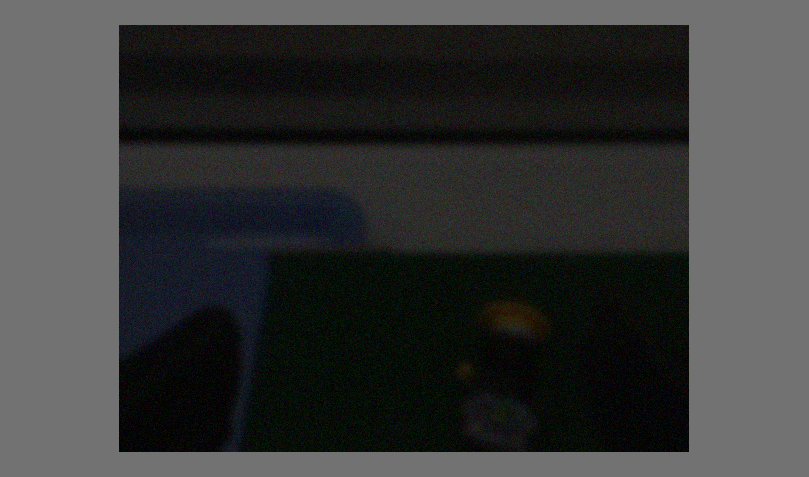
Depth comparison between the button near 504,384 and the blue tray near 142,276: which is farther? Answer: blue tray
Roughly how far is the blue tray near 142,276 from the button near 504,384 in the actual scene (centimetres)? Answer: 28.8
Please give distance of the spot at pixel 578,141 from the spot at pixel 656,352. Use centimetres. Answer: 49.0
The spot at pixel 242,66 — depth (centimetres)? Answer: 48.3
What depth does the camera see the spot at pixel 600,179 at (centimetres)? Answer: 52.3
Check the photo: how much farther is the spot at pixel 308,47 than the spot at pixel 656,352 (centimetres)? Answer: 39.2
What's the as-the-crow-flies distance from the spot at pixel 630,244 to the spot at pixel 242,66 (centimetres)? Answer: 34.5
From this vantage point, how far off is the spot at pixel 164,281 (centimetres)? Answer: 44.5
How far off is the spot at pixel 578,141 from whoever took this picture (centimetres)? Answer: 55.1
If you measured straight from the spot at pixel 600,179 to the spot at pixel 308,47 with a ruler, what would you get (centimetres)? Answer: 27.6
